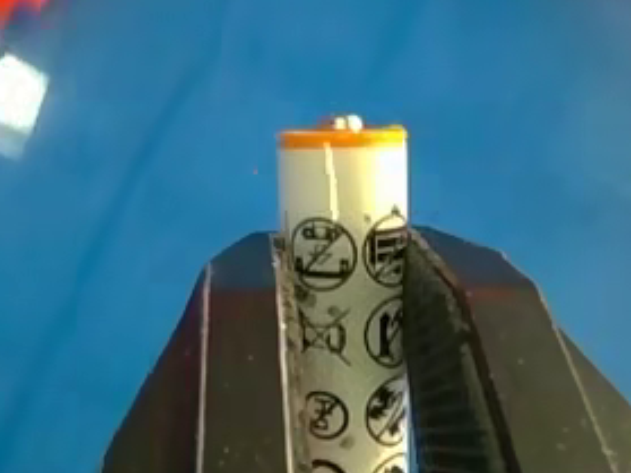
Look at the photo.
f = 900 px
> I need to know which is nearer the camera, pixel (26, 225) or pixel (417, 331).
Going with pixel (417, 331).
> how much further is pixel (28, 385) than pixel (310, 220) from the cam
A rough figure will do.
It's 2 centimeters deeper.
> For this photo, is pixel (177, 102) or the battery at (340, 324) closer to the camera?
Pretty sure it's the battery at (340, 324).
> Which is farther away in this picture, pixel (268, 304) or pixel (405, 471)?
Pixel (405, 471) is more distant.
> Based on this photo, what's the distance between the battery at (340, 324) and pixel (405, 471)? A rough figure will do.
About 2 centimeters apart.
